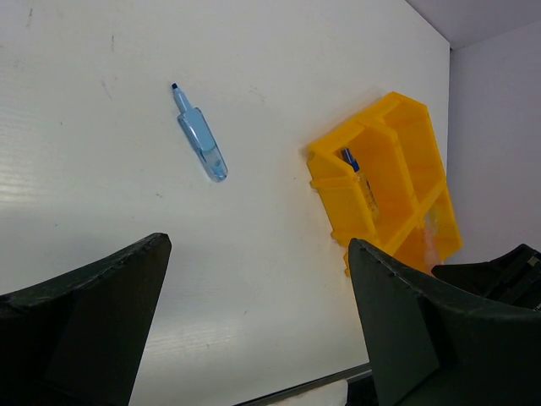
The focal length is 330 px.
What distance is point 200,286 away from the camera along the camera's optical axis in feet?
1.22

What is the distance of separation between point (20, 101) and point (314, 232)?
14.52 inches

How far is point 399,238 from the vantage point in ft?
1.60

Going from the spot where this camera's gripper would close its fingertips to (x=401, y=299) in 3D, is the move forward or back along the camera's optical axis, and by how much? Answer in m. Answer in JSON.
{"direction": "back", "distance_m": 0.061}

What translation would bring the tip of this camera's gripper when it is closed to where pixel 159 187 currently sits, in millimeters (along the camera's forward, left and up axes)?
(193, 109, 36)

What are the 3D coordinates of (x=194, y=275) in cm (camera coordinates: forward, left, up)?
(36.7, 8.4, -7.6)

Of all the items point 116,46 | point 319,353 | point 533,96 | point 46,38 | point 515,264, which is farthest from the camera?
point 533,96

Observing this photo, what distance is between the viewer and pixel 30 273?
273mm

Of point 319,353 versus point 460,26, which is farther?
point 460,26

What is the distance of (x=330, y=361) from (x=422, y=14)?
72.0cm

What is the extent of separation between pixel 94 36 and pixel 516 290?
50.5cm

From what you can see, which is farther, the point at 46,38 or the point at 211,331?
the point at 211,331

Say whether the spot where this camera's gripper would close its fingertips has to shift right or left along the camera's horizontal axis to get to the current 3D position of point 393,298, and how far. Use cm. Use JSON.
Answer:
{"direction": "right", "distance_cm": 4.1}

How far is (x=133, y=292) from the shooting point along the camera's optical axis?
113mm

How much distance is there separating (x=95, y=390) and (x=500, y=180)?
846mm

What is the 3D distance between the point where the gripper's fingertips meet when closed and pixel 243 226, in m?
0.26

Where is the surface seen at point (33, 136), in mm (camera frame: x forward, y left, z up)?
(275, 199, 58)

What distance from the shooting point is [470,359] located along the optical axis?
0.06 m

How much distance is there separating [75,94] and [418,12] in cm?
70.5

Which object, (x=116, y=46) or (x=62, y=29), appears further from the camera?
(x=116, y=46)

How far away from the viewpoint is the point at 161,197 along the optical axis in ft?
1.13

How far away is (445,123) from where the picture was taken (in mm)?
774

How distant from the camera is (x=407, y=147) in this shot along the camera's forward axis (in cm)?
59.3

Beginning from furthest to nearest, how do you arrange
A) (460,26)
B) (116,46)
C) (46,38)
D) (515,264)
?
(460,26) → (515,264) → (116,46) → (46,38)

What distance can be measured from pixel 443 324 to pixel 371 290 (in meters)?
0.05

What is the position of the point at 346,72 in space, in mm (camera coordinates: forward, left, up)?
(540, -123, 218)

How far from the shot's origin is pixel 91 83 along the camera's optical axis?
0.30m
